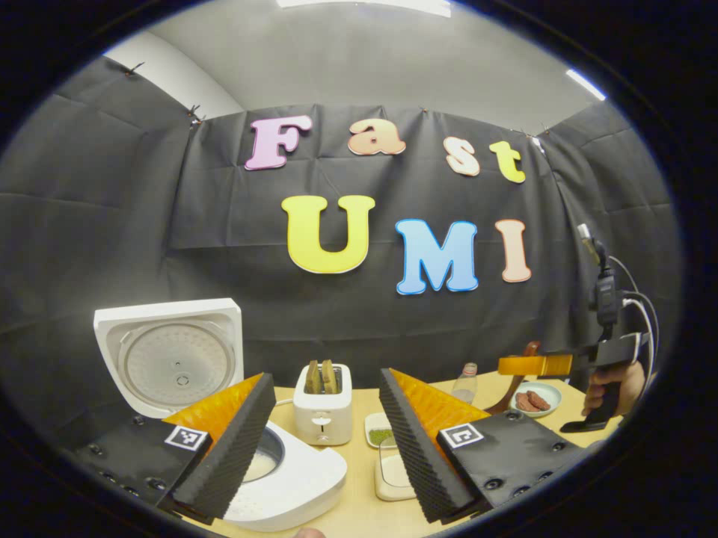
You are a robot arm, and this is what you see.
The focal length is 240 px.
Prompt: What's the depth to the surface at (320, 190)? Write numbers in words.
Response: Ninety-one centimetres.

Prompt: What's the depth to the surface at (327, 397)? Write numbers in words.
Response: Forty-seven centimetres.

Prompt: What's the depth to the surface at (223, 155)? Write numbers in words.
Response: Eighty-six centimetres.

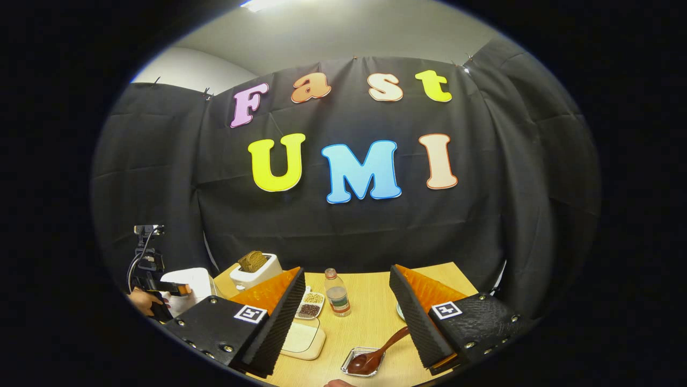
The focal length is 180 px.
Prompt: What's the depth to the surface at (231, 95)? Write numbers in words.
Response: Seventy-seven centimetres.

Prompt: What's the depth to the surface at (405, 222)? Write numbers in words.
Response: Seventy-five centimetres.

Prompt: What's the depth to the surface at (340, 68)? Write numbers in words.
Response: Seventy-seven centimetres.

